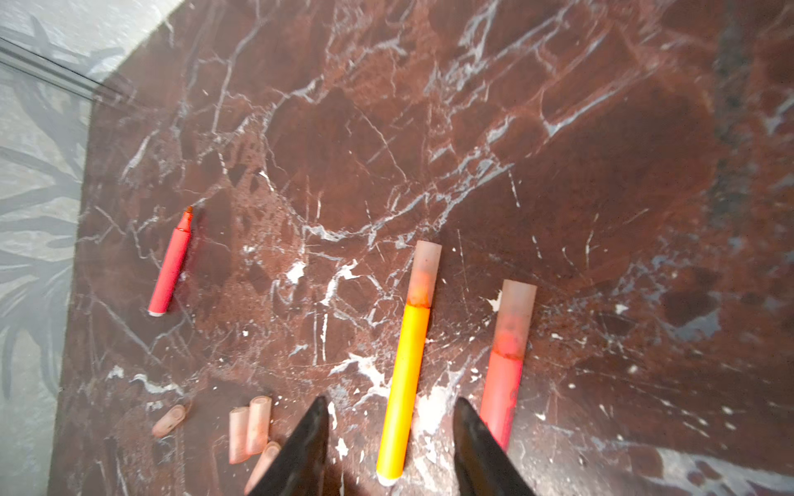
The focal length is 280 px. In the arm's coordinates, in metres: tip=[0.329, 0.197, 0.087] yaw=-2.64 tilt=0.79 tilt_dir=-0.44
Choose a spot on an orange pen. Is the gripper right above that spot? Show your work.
Orange pen: at (505, 364)
Spot straight below the gripper: (453, 360)
Gap right in the picture ≈ 0.031 m
Gap up in the picture ≈ 0.004 m
Picture right, in the arm's axes = (cos(yaw), sin(yaw)) = (cos(-2.64), sin(-2.64)) = (-0.877, -0.481)
Picture up, in the arm's axes = (-sin(yaw), cos(yaw)) = (0.481, -0.877)
Move = gap right × picture right + gap up × picture up = 0.031 × (-0.877, -0.481) + 0.004 × (0.481, -0.877) = (-0.025, -0.018) m
New position = tip + move = (0.329, 0.197) + (-0.025, -0.018) = (0.304, 0.179) m
Length of the move = √((-0.025)² + (-0.018)²) = 0.031 m
Lined up (within 0.02 m)? 0.031 ≥ 0.02, so no
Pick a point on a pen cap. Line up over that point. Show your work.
Pen cap: at (428, 250)
Spot straight below the gripper: (453, 360)
Gap right in the picture ≈ -0.008 m
Gap up in the picture ≈ 0.059 m
Picture right, in the arm's axes = (cos(yaw), sin(yaw)) = (cos(-2.64), sin(-2.64)) = (-0.877, -0.481)
Picture up, in the arm's axes = (-sin(yaw), cos(yaw)) = (0.481, -0.877)
Move = gap right × picture right + gap up × picture up = -0.008 × (-0.877, -0.481) + 0.059 × (0.481, -0.877) = (0.035, -0.048) m
New position = tip + move = (0.329, 0.197) + (0.035, -0.048) = (0.364, 0.149) m
Length of the move = √(0.035² + (-0.048)²) = 0.059 m
Lined up before moving (within 0.02 m)? 0.059 ≥ 0.02, so no
